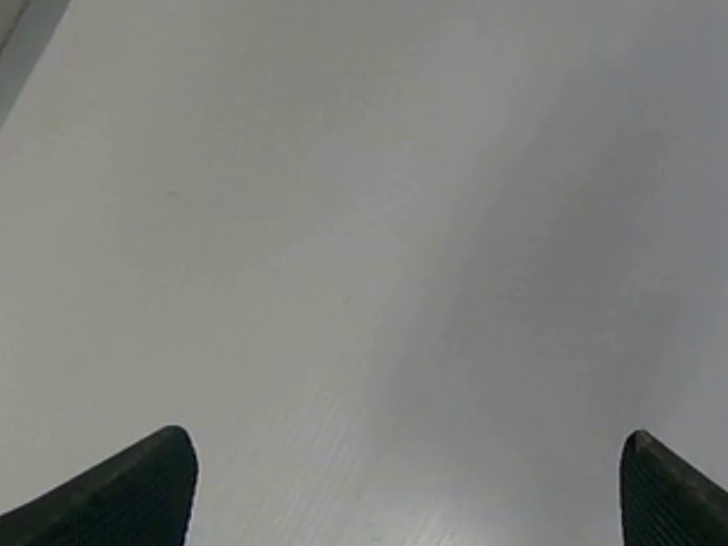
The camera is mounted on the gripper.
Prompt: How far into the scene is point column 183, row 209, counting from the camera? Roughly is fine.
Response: around 50 centimetres

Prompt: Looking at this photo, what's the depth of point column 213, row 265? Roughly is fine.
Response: around 49 centimetres

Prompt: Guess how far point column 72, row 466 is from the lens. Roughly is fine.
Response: around 49 centimetres

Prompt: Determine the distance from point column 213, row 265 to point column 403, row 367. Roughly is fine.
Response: around 11 centimetres

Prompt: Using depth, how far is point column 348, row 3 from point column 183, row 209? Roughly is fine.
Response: around 14 centimetres

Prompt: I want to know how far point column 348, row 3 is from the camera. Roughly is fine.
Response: around 50 centimetres

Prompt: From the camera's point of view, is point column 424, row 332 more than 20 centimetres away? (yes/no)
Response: yes

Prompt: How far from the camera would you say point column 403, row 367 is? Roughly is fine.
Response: around 47 centimetres

